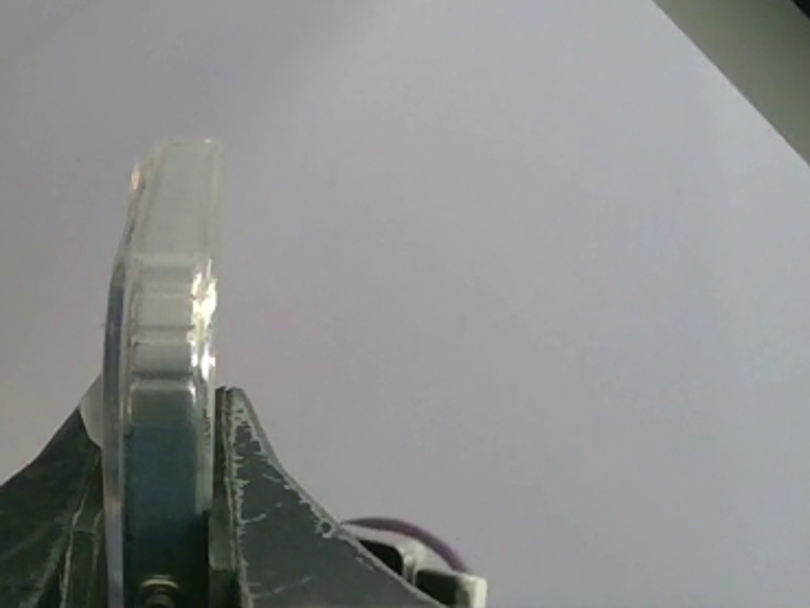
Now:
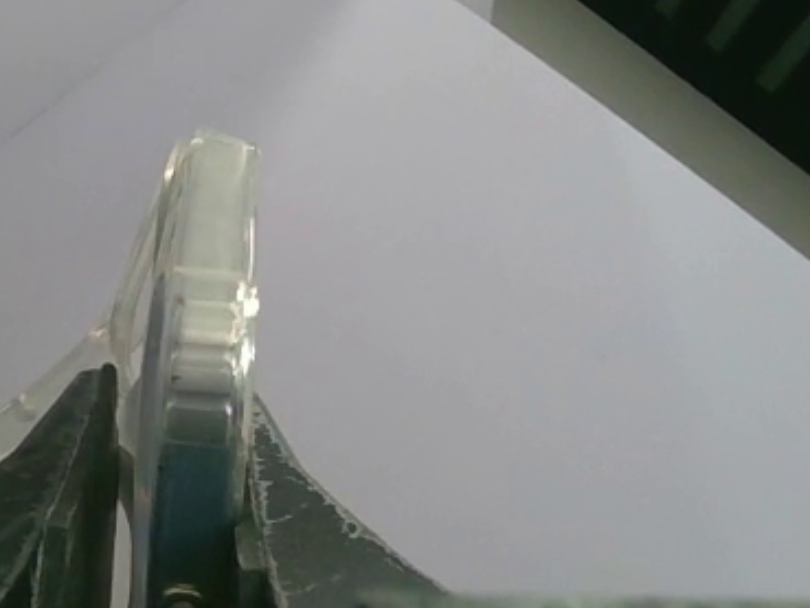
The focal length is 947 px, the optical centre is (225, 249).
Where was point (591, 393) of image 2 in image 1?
[628, 333]
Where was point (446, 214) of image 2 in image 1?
[517, 135]
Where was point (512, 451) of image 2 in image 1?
[541, 376]
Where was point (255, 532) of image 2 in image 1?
on the gripper
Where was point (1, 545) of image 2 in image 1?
on the gripper
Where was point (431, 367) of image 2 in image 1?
[477, 285]
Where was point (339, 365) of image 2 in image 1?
[388, 270]
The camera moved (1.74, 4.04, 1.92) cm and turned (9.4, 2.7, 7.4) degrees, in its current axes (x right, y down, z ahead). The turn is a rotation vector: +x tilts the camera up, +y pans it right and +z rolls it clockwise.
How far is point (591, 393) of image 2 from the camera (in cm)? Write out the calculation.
In image 1: (628, 333)
Lens distortion: small
Without the rotation = (628, 333) rotated by (-9.4, -2.7, -7.4) degrees = (603, 439)
Parallax in y = 439 − 393 = 46 px
Pixels from centre = 439 − 249 = 190 px
Depth = (focal length × move down − pixels from centre × move ahead) ÷ parallax = (947 × 4.04 − 190 × 1.92) ÷ 46 = (3825.88 − 364.8) ÷ 46 = 3461.08 ÷ 46 = 75.2 cm
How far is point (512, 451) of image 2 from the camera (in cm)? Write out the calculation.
In image 1: (541, 376)
Lens distortion: small
Without the rotation = (541, 376) rotated by (-9.4, -2.7, -7.4) degrees = (526, 495)
Parallax in y = 495 − 451 = 44 px
Pixels from centre = 495 − 249 = 246 px
Depth = (focal length × move down − pixels from centre × move ahead) ÷ parallax = (947 × 4.04 − 246 × 1.92) ÷ 44 = (3825.88 − 472.32) ÷ 44 = 3353.56 ÷ 44 = 76.2 cm
